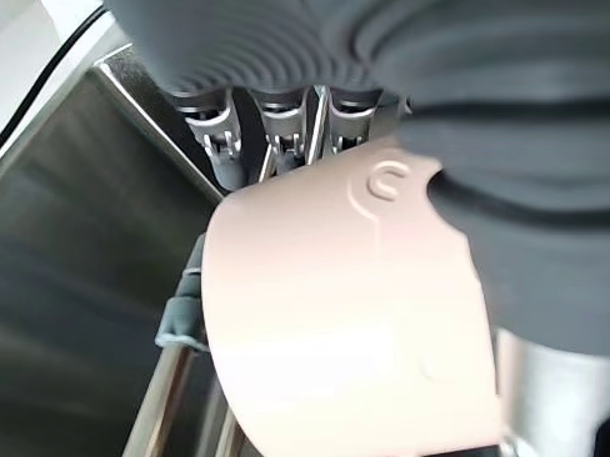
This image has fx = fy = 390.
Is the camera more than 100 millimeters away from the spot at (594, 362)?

no

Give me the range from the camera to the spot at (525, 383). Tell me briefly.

The spot at (525, 383) is at a depth of 70 millimeters.

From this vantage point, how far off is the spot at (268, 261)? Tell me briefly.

Measured from the camera, the spot at (268, 261) is 102 millimeters away.

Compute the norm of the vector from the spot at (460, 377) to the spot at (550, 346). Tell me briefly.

The spot at (550, 346) lies at a distance from the spot at (460, 377) of about 29 millimeters.

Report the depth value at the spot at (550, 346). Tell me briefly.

The range from the camera to the spot at (550, 346) is 64 millimeters.

